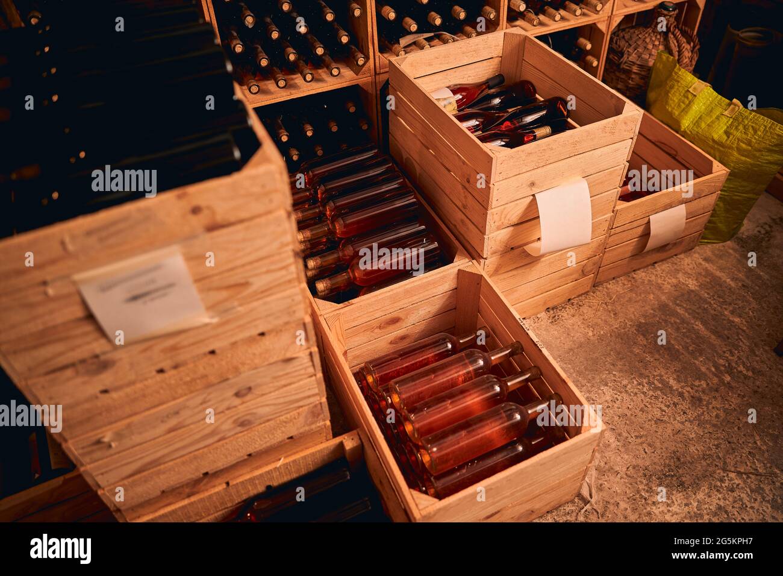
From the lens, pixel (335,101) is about 2.02 meters away.
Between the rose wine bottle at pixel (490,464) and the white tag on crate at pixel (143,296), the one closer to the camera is the white tag on crate.
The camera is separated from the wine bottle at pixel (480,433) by 1.39 meters.
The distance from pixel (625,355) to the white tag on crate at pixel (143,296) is 1.24 meters.
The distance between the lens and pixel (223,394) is 1.18 meters.
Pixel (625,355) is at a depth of 1.81 meters.
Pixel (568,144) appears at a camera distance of 1.53 meters.
